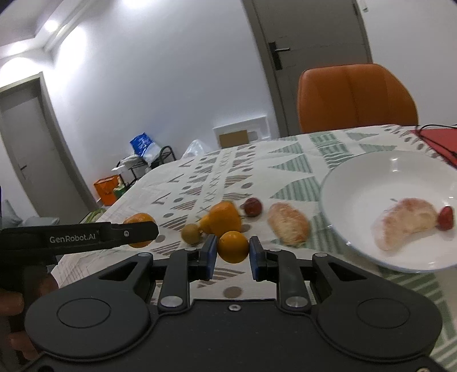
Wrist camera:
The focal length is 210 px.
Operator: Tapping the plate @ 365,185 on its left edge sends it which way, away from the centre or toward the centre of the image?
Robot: Away from the centre
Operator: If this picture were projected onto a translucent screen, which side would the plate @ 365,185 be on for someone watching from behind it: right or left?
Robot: Left
